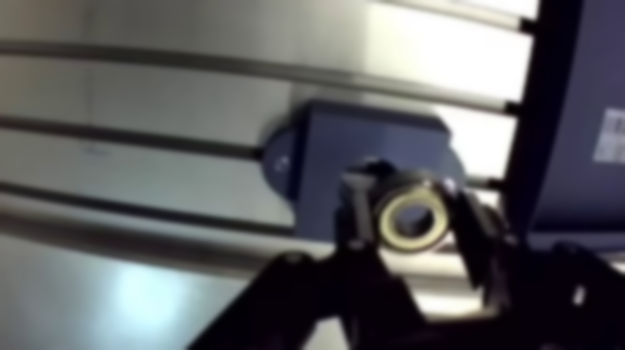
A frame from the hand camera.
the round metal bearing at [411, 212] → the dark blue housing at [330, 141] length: 69 millimetres.
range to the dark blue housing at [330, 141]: 237 millimetres.
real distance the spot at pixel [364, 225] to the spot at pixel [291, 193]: 118 millimetres.
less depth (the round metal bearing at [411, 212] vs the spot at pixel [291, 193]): The round metal bearing at [411, 212].
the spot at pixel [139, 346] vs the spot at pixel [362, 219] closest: The spot at pixel [362, 219].
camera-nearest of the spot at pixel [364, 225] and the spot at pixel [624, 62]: The spot at pixel [364, 225].
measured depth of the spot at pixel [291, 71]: 252 millimetres.
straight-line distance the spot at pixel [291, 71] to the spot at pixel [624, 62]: 203 millimetres.
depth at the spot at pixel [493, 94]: 249 millimetres.
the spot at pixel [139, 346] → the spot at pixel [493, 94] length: 303 millimetres.
